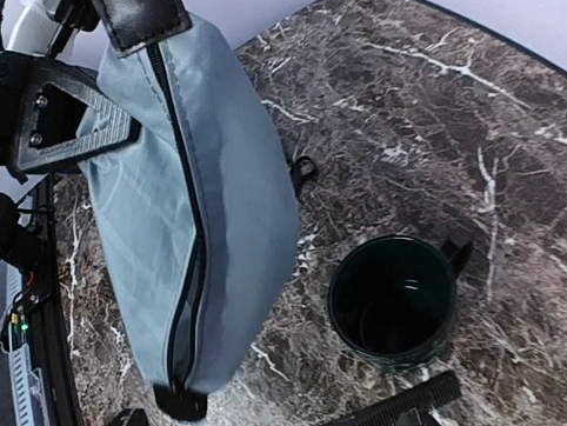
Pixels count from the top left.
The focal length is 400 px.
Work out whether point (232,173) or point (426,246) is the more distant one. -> point (426,246)
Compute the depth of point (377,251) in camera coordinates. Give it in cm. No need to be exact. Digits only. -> 29
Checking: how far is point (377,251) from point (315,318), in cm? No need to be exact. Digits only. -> 10
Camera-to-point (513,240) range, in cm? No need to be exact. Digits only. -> 32
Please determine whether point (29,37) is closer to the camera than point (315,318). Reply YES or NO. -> YES
